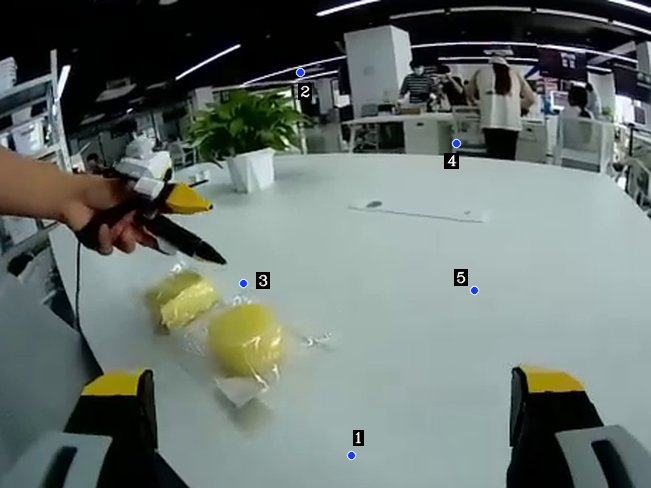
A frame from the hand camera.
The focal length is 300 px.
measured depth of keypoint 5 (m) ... 0.34
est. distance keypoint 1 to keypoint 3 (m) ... 0.31
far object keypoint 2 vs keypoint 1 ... keypoint 2
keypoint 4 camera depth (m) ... 2.88
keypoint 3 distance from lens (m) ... 0.44
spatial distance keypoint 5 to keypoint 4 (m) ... 3.03
